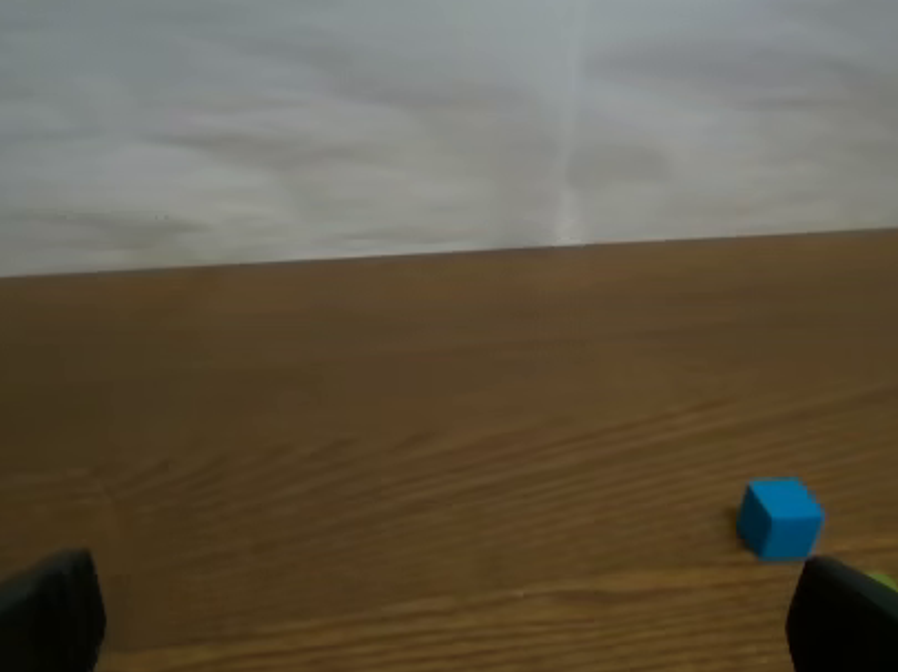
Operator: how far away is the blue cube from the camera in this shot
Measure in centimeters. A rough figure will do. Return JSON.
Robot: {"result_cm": 34}
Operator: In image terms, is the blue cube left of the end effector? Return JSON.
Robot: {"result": false}
